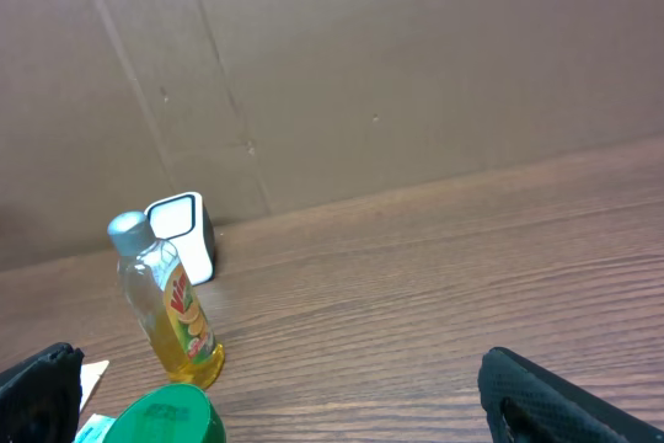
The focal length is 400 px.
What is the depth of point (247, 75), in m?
0.565
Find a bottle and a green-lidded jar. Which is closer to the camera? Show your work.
Bottle: pixel (159, 291), depth ≈ 31.5 cm
Green-lidded jar: pixel (172, 417), depth ≈ 22.6 cm
Compare the depths: 22.6 < 31.5
Closer to the camera: green-lidded jar
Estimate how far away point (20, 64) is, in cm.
59.9
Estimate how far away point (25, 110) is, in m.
0.632
